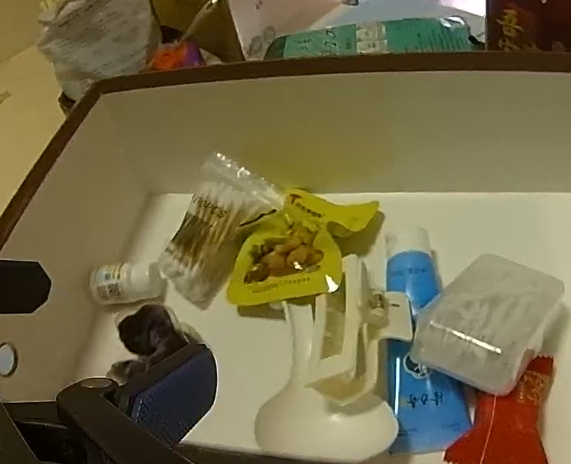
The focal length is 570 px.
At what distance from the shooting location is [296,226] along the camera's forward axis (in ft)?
1.225

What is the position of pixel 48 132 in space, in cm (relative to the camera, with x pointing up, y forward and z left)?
(20.6, 115.2, 52.1)

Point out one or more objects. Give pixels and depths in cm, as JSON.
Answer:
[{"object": "brown-rimmed box", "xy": [361, 133], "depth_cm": 37.0}, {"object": "cotton swab bag", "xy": [208, 232], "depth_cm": 37.7}]

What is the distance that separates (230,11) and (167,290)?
0.860 metres

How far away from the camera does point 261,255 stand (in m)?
0.372

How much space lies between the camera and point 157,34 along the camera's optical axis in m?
1.147

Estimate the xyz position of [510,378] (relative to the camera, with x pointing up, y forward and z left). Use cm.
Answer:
(-7.1, 24.9, -10.4)

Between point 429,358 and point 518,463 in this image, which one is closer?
point 518,463

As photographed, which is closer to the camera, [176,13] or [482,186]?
[482,186]

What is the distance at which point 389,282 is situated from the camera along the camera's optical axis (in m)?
0.333

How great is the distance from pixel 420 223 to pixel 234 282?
13.1 cm

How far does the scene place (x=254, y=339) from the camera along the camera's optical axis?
351mm

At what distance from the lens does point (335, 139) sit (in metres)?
0.378

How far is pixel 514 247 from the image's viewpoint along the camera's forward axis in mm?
347

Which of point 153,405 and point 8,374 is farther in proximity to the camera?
point 8,374

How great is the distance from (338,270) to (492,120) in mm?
135

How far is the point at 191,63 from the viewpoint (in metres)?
1.087

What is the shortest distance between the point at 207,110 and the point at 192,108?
0.011m
